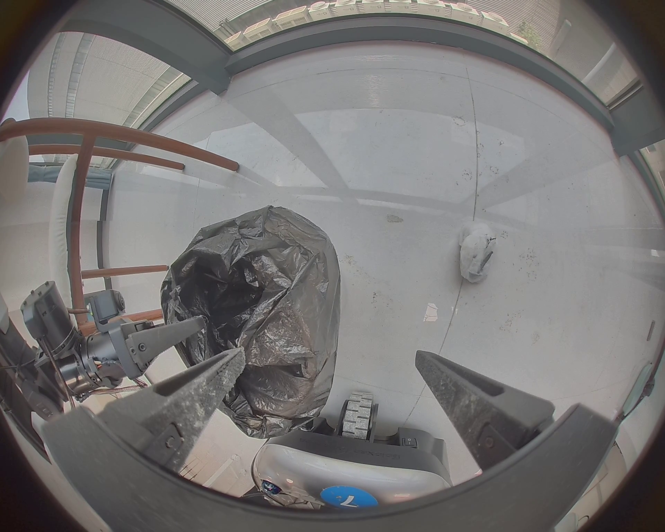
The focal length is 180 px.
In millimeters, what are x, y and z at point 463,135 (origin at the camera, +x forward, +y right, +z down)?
(253, 259, -260)

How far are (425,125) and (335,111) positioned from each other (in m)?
0.20

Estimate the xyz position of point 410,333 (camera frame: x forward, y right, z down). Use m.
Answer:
(0.345, 0.165, 0.138)

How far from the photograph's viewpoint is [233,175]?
41.6cm

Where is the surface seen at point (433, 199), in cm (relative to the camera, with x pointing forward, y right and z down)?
(29.7, 19.0, -12.7)

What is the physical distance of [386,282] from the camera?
348mm

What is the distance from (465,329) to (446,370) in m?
0.34

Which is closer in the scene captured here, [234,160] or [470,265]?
[470,265]

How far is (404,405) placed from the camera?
1.202 feet

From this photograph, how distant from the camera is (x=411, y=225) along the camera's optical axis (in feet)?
1.04

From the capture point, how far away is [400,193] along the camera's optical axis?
314 millimetres

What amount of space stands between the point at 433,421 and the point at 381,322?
0.34 metres

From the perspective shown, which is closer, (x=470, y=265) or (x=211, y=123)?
(x=470, y=265)

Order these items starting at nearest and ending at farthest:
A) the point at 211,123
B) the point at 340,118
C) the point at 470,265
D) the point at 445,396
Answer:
the point at 445,396 < the point at 470,265 < the point at 340,118 < the point at 211,123

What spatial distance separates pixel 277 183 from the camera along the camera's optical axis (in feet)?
1.26

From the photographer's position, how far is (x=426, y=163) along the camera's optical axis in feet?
0.95

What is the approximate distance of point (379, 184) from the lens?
323 mm

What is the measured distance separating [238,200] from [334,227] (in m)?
0.28

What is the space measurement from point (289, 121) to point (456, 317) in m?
0.58

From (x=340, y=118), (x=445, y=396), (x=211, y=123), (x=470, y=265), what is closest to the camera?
(x=445, y=396)

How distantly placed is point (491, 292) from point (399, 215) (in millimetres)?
244

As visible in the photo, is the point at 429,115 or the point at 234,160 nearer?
the point at 429,115

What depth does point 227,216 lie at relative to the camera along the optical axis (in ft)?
1.44
